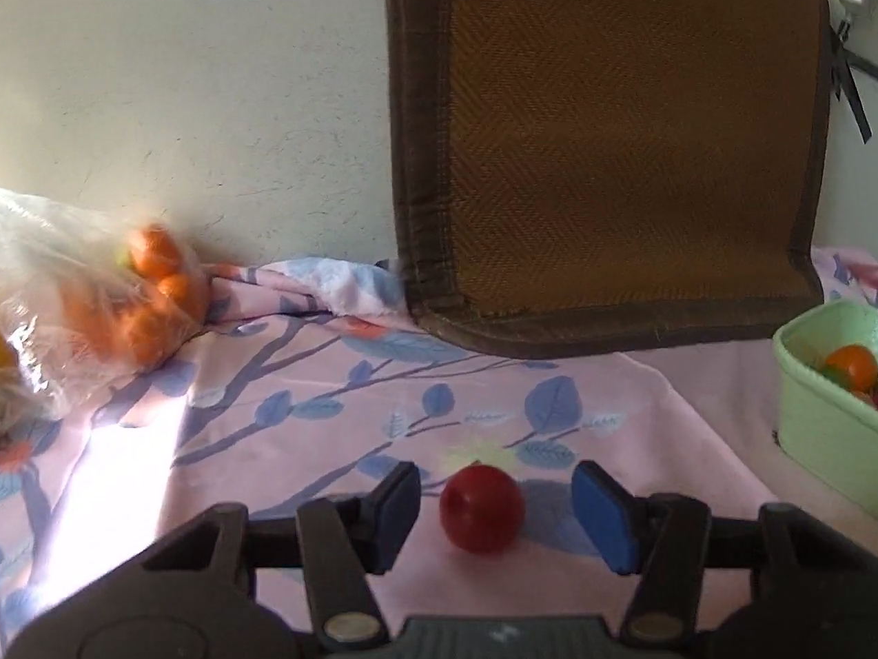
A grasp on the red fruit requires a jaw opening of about 1.1 in.
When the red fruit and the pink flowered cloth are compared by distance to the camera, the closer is the red fruit.
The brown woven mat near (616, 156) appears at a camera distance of 13.2 in.
